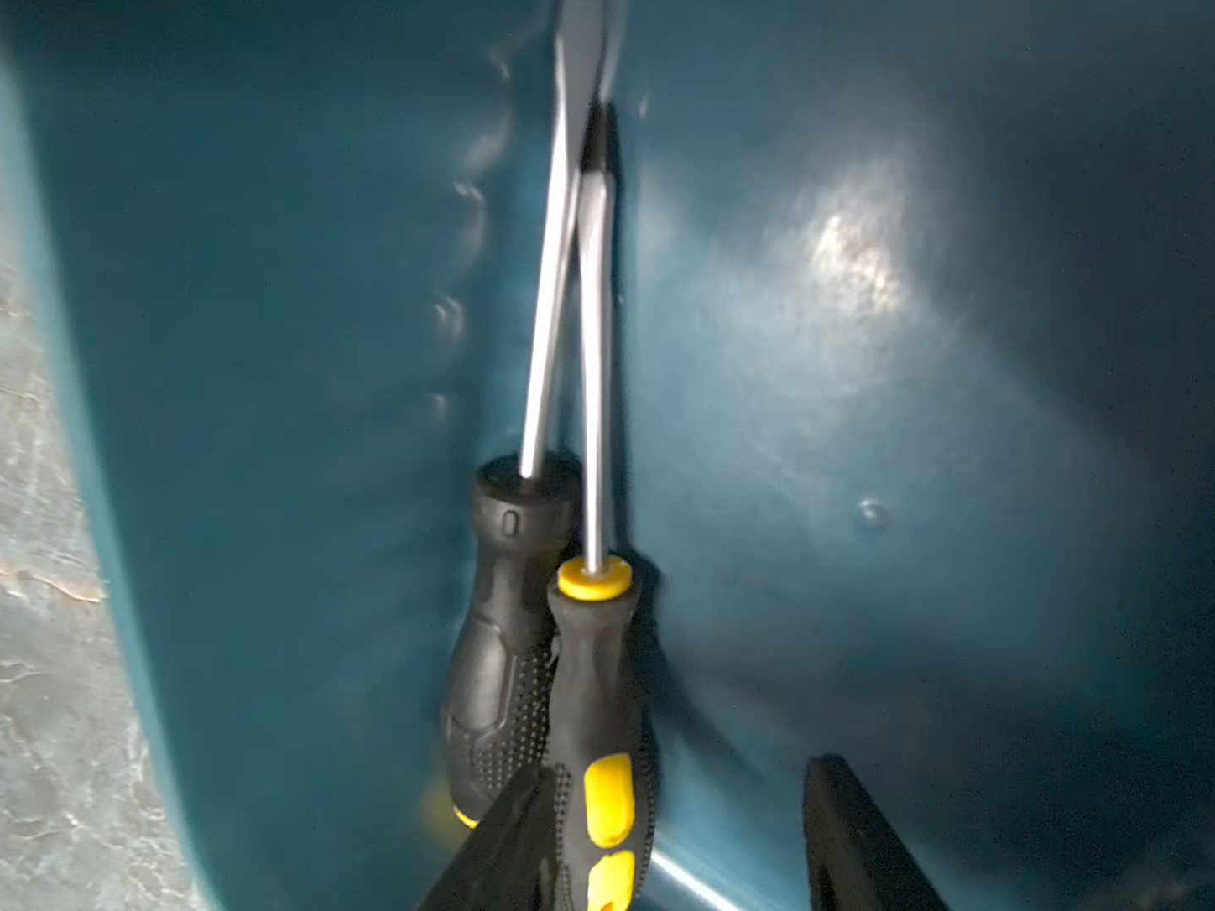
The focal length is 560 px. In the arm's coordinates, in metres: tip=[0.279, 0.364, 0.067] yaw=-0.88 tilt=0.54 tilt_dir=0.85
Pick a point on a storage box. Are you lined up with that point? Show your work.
Storage box: at (273, 347)
Where the gripper would land: (711, 752)
Error right in the picture ≈ -0.055 m
Error up in the picture ≈ 0.066 m
Picture right, in the arm's axes = (cos(yaw), sin(yaw)) = (cos(-0.88), sin(-0.88)) = (0.637, -0.771)
Picture up, in the arm's axes = (-sin(yaw), cos(yaw)) = (0.771, 0.637)
Move = error right × picture right + error up × picture up = -0.055 × (0.637, -0.771) + 0.066 × (0.771, 0.637) = (0.016, 0.084) m
New position = tip + move = (0.279, 0.364) + (0.016, 0.084) = (0.295, 0.448) m
Length of the move = √(0.016² + 0.084²) = 0.086 m
Lined up (within 0.02 m)? 0.086 ≥ 0.02, so no
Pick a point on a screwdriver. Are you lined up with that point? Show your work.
Screwdriver: at (597, 695)
Where the gripper would land: (711, 752)
Error right in the picture ≈ -0.021 m
Error up in the picture ≈ 0.015 m
Picture right, in the arm's axes = (cos(yaw), sin(yaw)) = (cos(-0.88), sin(-0.88)) = (0.637, -0.771)
Picture up, in the arm's axes = (-sin(yaw), cos(yaw)) = (0.771, 0.637)
Move = error right × picture right + error up × picture up = -0.021 × (0.637, -0.771) + 0.015 × (0.771, 0.637) = (-0.002, 0.026) m
New position = tip + move = (0.279, 0.364) + (-0.002, 0.026) = (0.277, 0.390) m
Length of the move = √((-0.002)² + 0.026²) = 0.026 m
Lined up (within 0.02 m)? 0.026 ≥ 0.02, so no
